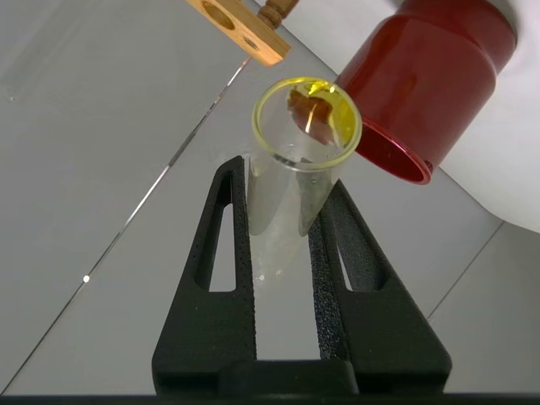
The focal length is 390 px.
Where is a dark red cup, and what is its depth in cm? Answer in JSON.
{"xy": [418, 75], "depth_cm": 20.4}
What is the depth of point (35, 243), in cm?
43.7
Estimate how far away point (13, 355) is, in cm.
46.3
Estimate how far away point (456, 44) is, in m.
0.20
